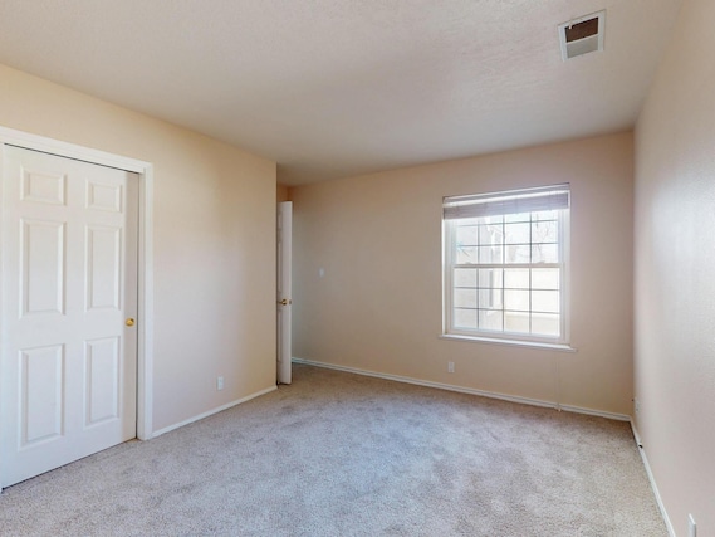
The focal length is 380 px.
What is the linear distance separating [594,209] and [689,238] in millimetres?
2015

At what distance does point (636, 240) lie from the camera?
3.18 m

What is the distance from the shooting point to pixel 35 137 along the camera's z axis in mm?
2296

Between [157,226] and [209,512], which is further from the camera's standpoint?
[157,226]

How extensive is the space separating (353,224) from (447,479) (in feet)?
10.5

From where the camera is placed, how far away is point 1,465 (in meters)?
2.17

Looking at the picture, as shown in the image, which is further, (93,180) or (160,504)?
(93,180)

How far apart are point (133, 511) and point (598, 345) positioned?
3743 millimetres

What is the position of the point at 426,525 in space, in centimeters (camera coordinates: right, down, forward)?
(35, 131, 197)

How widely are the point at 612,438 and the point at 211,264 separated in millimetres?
3600

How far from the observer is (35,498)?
210 cm

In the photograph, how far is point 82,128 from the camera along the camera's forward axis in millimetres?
2525

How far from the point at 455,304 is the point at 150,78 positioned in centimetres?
350

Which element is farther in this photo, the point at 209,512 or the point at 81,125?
the point at 81,125

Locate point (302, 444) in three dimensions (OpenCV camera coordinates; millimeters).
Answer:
(-419, 1317, 2838)

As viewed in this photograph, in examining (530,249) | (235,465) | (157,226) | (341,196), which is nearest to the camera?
(235,465)

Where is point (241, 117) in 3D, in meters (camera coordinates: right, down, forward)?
(-0.92, -1.19, 2.97)

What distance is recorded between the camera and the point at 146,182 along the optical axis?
9.54 feet

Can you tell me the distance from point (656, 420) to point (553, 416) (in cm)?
120

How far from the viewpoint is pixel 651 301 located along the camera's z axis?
2506 mm

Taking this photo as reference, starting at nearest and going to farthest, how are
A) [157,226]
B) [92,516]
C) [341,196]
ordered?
[92,516] < [157,226] < [341,196]

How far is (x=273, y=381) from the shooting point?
4.16 m

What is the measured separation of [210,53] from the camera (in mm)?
2078
